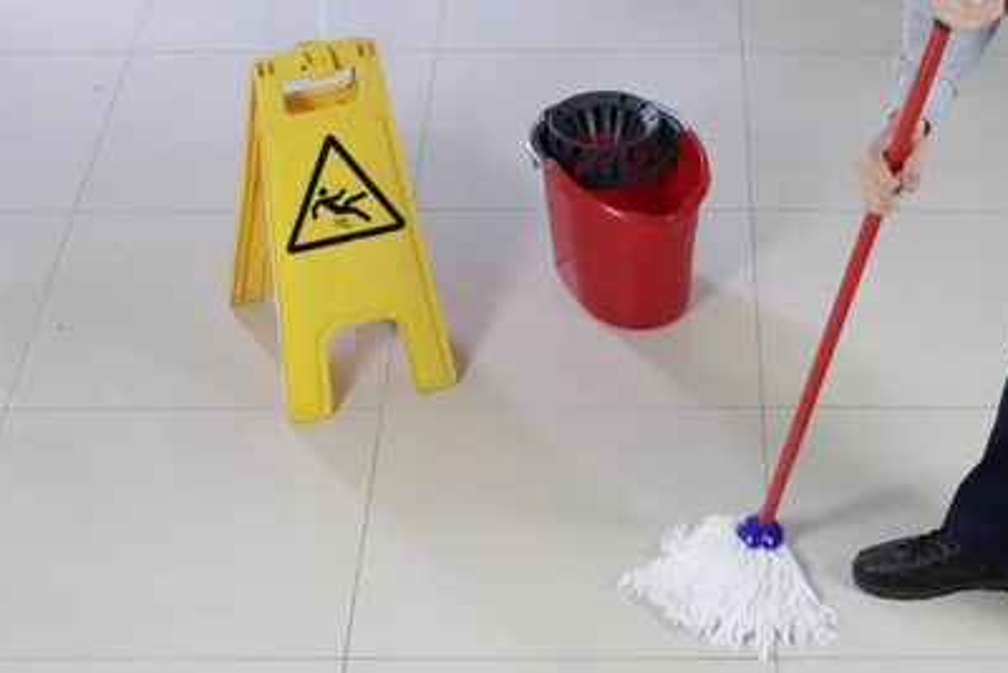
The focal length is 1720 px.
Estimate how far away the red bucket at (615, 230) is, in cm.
220.7
